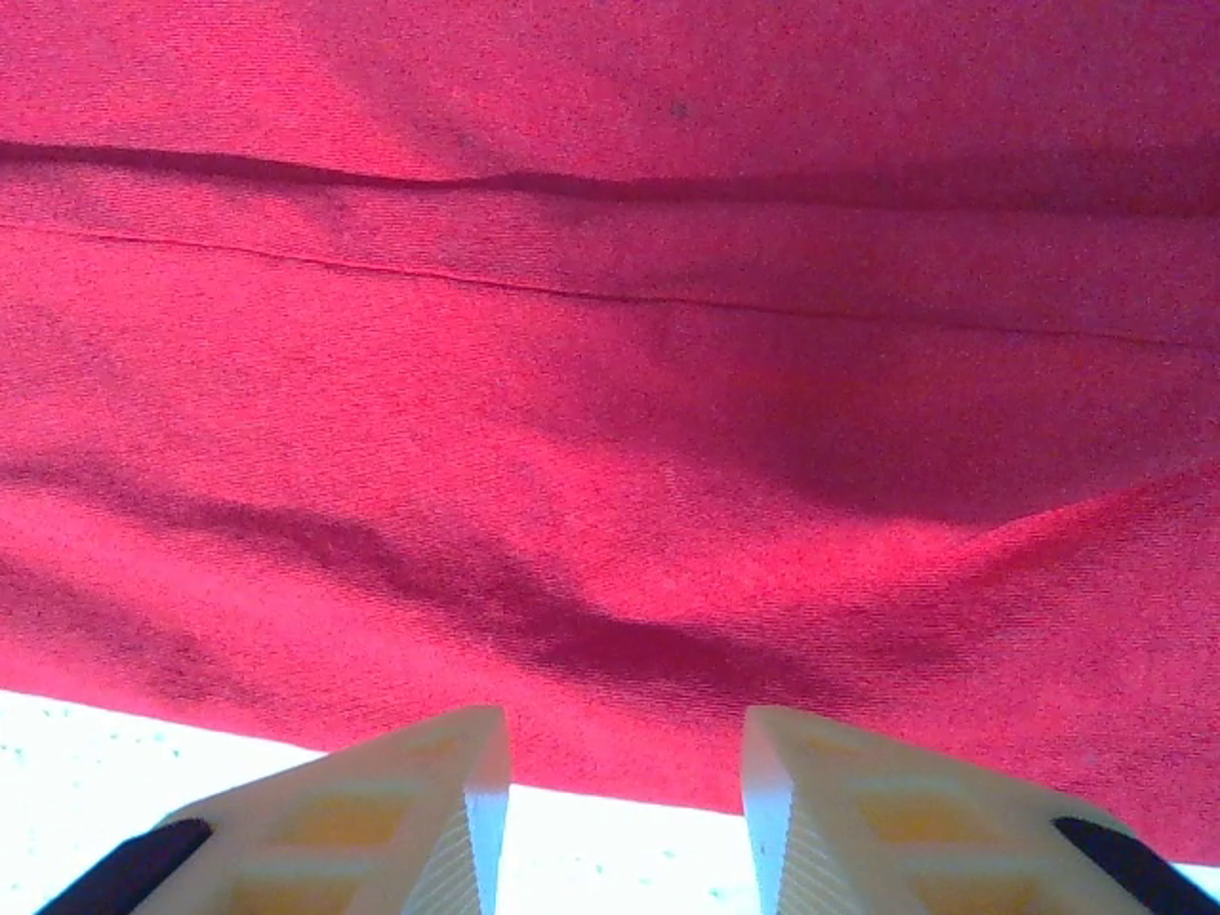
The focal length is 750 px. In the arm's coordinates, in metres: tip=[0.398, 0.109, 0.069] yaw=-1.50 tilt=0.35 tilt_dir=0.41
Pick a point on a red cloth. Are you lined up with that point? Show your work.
Red cloth: pixel (624, 372)
Spot straight below the gripper: (656, 606)
Offset right in the image ≈ -0.006 m
Offset up in the image ≈ 0.046 m
Image right, in the arm's axes = (cos(yaw), sin(yaw)) = (cos(-1.50), sin(-1.50)) = (0.071, -0.997)
Image up, in the arm's axes = (-sin(yaw), cos(yaw)) = (0.997, 0.071)
Move = offset right * image right + offset up * image up = -0.006 * (0.071, -0.997) + 0.046 * (0.997, 0.071) = (0.045, 0.009) m
New position = tip + move = (0.398, 0.109) + (0.045, 0.009) = (0.443, 0.118) m
Distance to move = sqrt(0.045^2 + 0.009^2) = 0.046 m
Lined up (within 0.02 m)? 0.046 >= 0.02, so no
